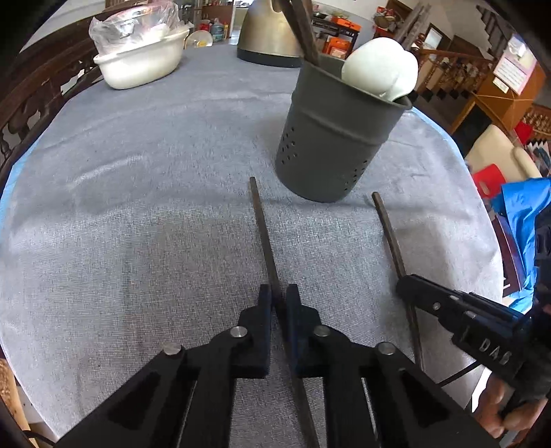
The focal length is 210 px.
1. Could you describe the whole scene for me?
A black gripper reaches over a table with a grey covering, where two thin dark sticks lie apart from each other. A dark container with utensils stands near the far side, and a white bowl with a plastic bag sits at the upper left. A hand is visible at the lower right, and the room behind looks cluttered.
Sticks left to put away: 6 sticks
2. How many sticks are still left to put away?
6 sticks
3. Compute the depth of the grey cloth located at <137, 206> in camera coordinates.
15cm
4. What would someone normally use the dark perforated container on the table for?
It is normally used to hold utensils upright.
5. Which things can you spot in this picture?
I can see a table with a grey cover, thin dark sticks, a dark container with utensils in it, a white bowl, a black gripper and part of a person's hand.
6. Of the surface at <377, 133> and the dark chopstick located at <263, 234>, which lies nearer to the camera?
the surface at <377, 133>
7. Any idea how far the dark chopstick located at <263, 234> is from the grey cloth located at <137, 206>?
11cm
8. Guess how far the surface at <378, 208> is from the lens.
19cm
